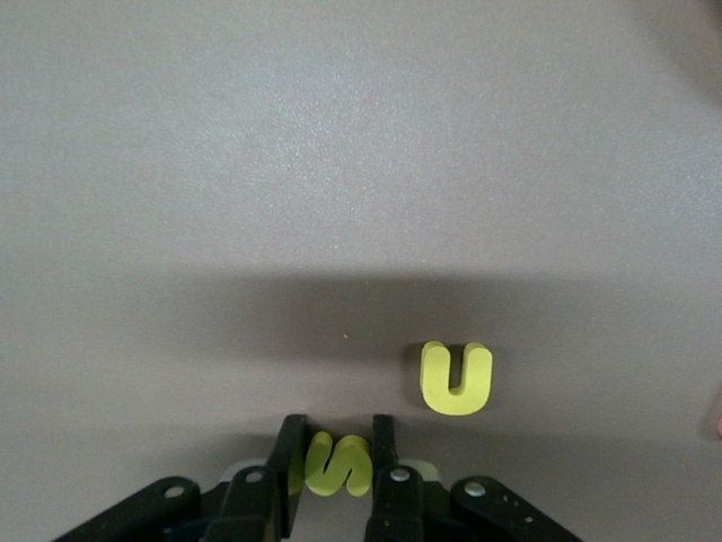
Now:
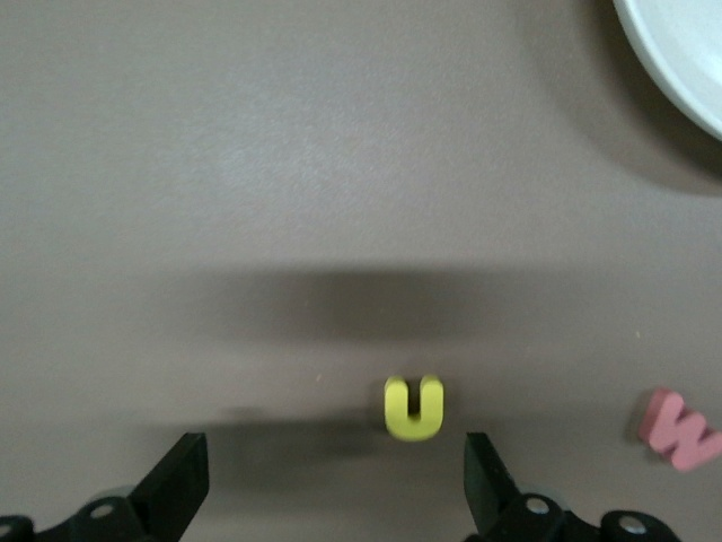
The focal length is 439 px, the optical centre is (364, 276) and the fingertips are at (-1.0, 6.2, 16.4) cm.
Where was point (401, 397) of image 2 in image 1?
[441, 365]
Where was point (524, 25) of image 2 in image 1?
out of view
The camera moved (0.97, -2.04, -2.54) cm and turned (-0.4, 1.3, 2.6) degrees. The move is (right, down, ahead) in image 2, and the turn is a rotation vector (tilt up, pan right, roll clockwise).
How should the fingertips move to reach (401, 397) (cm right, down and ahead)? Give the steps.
Same point in image 1: (441, 365)
Lens distortion: small
Without the rotation = (441, 365) rotated by (0.4, -1.3, -2.6) degrees = (435, 358)
Parallax in y = 358 − 397 = -39 px
Pixels from centre = 358 − 276 = 82 px
Depth = (focal length × move down − pixels from centre × move ahead) / parallax = (439 × (-2.04) − 82 × (-2.54)) / (-39) = (-895.56 − (-208.28)) / (-39) = -687.28 / (-39) = 17.6 cm
Right of the camera = (x − centre x) × depth / focal length = (401 − 364) × 17.6 / 439 = 1.5 cm
Down from the camera = (y − centre y) × depth / focal length = (397 − 276) × 17.6 / 439 = 4.9 cm
Offset = (right, down, depth) − fingertips = (1.5, 4.9, 17.6) − (-1.0, 6.2, 16.4) = (2.5, -1.3, 1.2) cm
If I closed now, would that point be between the fingertips? maybe
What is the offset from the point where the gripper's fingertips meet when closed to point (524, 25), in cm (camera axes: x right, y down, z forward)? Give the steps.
Same point in image 1: out of view, so can't triangulate
Depth by eye ≈ 16.8 cm
Right of the camera = (x − centre x) × depth / focal length = (524 − 364) × 16.8 / 439 = 6.1 cm
Down from the camera = (y − centre y) × depth / focal length = (25 − 276) × 16.8 / 439 = -9.6 cm
Offset = (right, down, depth) − fingertips = (6.1, -9.6, 16.8) − (-1.0, 6.2, 16.4) = (7.1, -15.8, 0.4) cm
If I closed now, would that point be between the fingertips? no
